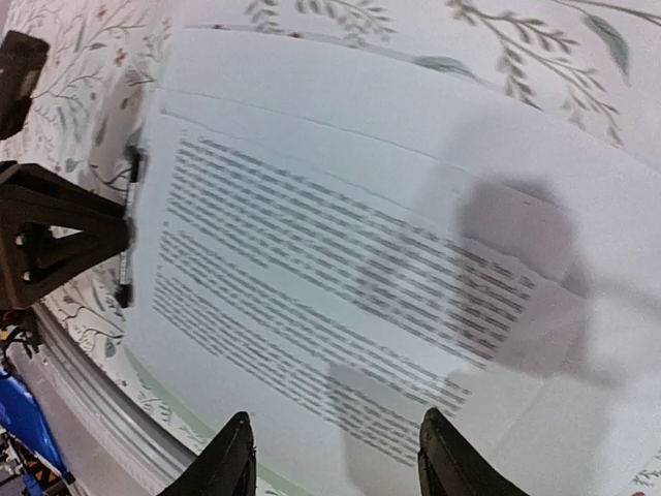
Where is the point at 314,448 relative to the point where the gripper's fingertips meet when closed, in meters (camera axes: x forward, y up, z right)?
(0.072, -0.054, -0.011)

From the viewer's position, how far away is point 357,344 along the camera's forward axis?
0.468 feet

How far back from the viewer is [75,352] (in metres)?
0.296

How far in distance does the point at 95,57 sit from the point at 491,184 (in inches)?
10.71

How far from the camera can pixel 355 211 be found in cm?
13.3

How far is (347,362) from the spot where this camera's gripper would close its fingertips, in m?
0.053

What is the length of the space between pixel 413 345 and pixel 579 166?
3.57 inches

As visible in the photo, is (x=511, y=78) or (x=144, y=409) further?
(x=144, y=409)

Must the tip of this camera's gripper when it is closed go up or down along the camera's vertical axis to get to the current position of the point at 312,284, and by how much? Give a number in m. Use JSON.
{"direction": "up", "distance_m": 0.037}

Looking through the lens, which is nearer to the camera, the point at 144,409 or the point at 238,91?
the point at 238,91

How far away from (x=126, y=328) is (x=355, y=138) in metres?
0.206

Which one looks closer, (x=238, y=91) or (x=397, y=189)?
(x=397, y=189)

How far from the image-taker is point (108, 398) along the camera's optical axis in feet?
0.914

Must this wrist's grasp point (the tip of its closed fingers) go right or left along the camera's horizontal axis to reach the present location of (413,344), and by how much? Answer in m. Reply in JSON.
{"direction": "right", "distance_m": 0.031}

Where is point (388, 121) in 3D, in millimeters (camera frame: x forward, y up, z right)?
(121, 45, 21)

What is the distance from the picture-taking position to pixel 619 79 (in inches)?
3.26

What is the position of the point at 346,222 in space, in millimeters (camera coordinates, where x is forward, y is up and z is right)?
(135, 9, 5)

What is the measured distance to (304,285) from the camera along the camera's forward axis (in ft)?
0.485

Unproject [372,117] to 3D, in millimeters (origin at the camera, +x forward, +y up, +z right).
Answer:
(123, 48, 15)

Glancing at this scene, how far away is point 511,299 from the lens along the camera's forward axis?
0.114 meters

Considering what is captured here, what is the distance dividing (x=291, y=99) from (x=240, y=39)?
1.76 inches

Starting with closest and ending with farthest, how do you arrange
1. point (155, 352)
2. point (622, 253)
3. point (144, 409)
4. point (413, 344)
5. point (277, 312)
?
1. point (622, 253)
2. point (413, 344)
3. point (277, 312)
4. point (155, 352)
5. point (144, 409)

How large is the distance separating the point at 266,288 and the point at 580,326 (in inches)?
5.17

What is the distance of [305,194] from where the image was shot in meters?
0.140

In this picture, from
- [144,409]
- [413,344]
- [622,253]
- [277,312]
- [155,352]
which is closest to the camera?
[622,253]

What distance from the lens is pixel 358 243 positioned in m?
0.135
